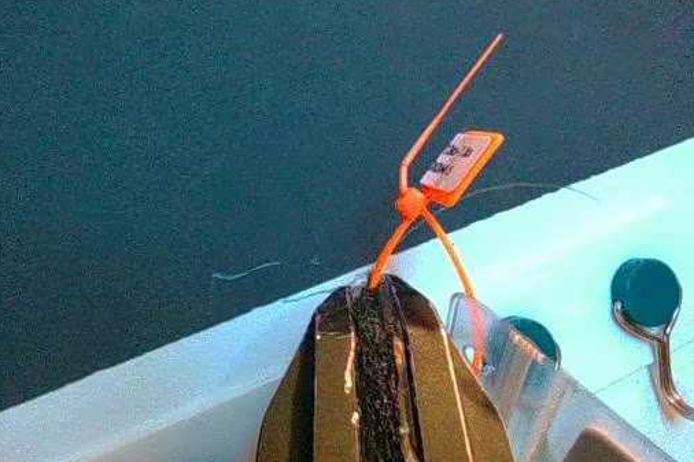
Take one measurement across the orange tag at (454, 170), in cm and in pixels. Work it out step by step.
Physical size ≈ 2.0 cm
Edge pixels: (432, 199), (483, 132)
Apparent size = √((483 − 432)² + (199 − 132)²) = 84 px
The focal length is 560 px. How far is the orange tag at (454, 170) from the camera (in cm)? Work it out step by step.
Depth = focal length × physical size ÷ apparent size = 560 × 2.0 ÷ 84 = 13.3 cm
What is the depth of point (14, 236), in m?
0.114
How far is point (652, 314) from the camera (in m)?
0.140
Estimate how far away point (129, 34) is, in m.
0.122
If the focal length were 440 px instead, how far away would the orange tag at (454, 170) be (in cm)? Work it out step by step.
Depth = focal length × physical size ÷ apparent size = 440 × 2.0 ÷ 84 = 10.5 cm
